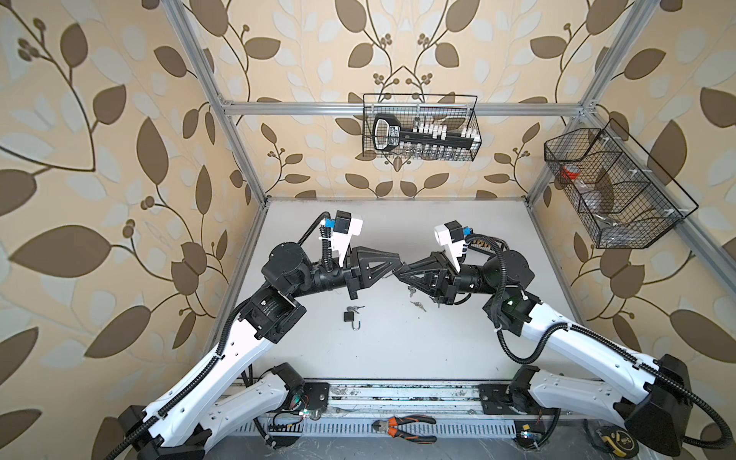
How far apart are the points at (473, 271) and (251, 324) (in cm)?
40.7
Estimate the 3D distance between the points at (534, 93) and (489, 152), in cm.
23.3
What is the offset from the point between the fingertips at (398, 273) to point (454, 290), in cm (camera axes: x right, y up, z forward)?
10.0, -2.6, -2.8
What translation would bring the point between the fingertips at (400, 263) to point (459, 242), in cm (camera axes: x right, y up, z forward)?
10.6, 4.1, -1.9
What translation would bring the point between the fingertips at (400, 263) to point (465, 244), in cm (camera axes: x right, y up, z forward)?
12.3, 3.5, -0.3
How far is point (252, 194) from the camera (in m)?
1.210
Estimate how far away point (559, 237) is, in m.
1.139
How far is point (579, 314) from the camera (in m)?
0.951
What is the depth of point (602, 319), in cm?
87.6
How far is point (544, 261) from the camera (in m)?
1.043
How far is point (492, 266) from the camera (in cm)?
50.3
